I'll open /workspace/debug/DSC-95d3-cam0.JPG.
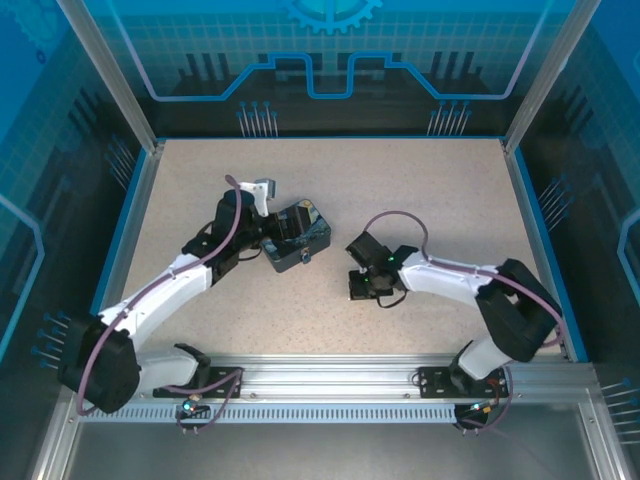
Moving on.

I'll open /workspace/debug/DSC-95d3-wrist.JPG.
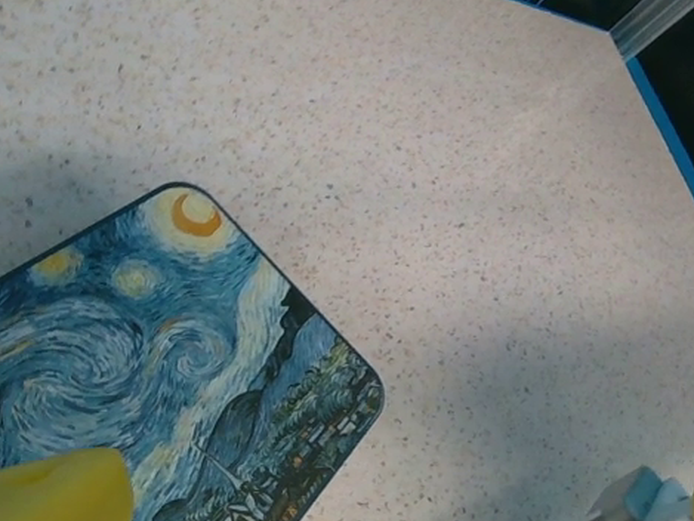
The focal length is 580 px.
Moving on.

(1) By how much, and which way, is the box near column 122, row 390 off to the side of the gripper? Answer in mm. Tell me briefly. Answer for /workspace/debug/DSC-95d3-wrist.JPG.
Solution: 96 mm to the left, approximately.
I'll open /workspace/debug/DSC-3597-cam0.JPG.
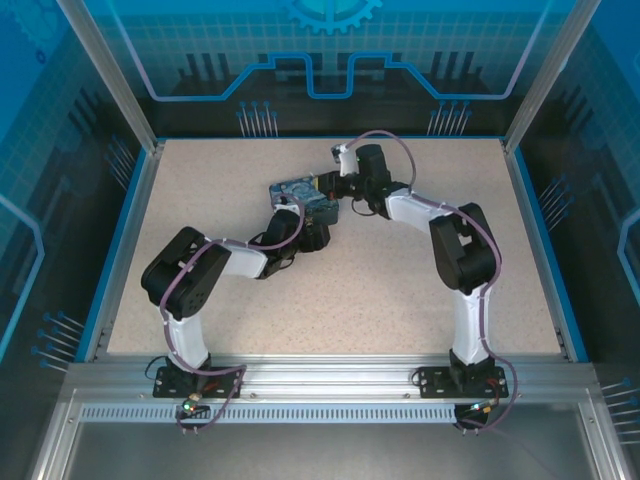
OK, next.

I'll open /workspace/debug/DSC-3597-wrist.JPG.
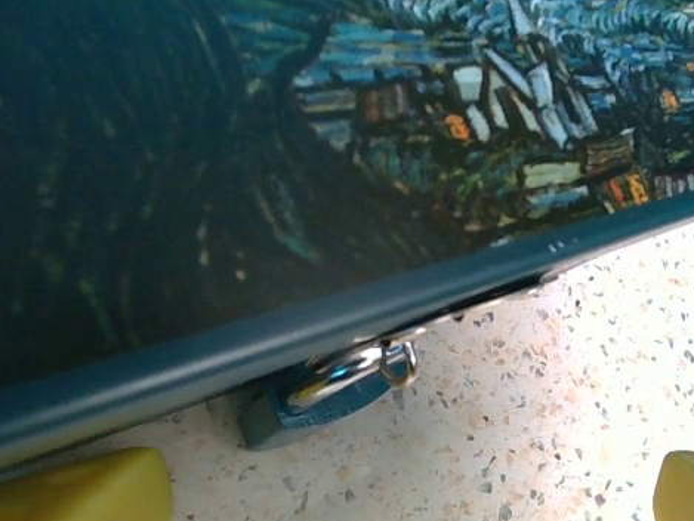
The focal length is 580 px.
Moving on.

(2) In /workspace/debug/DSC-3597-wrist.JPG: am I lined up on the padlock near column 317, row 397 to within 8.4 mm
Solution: Nope.
